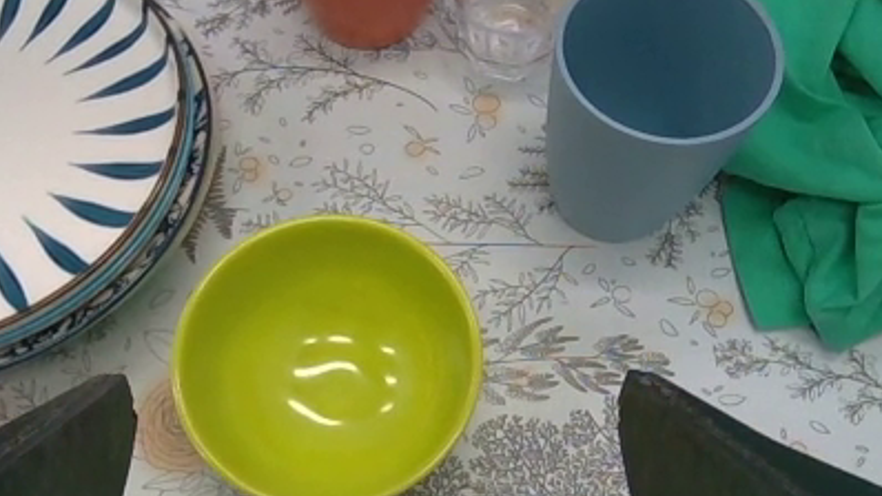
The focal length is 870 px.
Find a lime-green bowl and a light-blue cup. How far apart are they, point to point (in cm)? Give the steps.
Lime-green bowl: at (329, 362), depth ≈ 35.0 cm
Light-blue cup: at (670, 60), depth ≈ 34.4 cm
Difference across the image ≈ 18.1 cm
Depth difference = 35.0 - 34.4 = 0.6 cm
Straight-line distance = √(difference across the image² + depth difference²) = √(18.1² + 0.6²) = 18.1 cm
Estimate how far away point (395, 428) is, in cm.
33.5
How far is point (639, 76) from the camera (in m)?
0.355
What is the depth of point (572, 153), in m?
0.326
